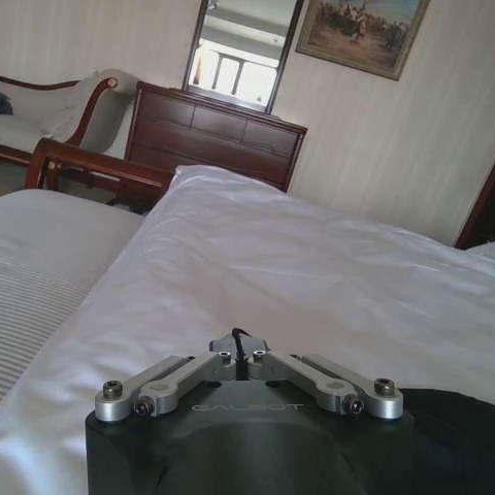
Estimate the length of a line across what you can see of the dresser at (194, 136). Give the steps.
True size ≈ 112.8 cm
Opposite edges: (133, 119), (293, 164)
Size in the image = √((293 − 133)² + (164 − 119)²) = 166 px
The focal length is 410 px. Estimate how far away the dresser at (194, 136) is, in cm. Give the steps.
Distance = focal length × true size / size in the image = 410 × 112.8 / 166 = 278.6 cm
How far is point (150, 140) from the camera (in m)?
2.76
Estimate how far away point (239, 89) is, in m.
3.05
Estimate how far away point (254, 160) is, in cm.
277.9
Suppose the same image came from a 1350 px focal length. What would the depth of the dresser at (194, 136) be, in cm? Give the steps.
Distance = focal length × true size / size in the image = 1350 × 112.8 / 166 = 917.3 cm
